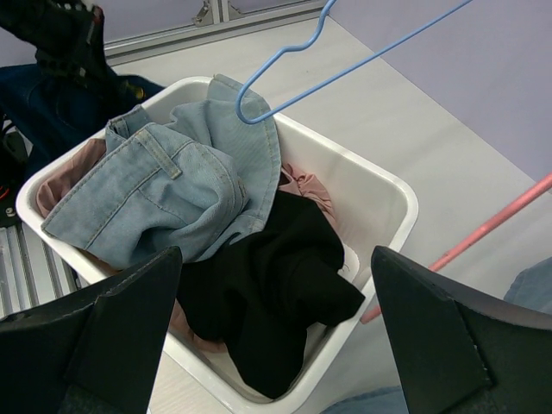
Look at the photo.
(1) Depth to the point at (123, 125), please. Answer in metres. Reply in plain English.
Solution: The point at (123, 125) sits 0.379 metres from the camera.
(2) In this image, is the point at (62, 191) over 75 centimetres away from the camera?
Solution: No
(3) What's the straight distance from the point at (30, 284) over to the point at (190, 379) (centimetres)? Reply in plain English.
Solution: The Euclidean distance from the point at (30, 284) to the point at (190, 379) measures 26.0 centimetres.
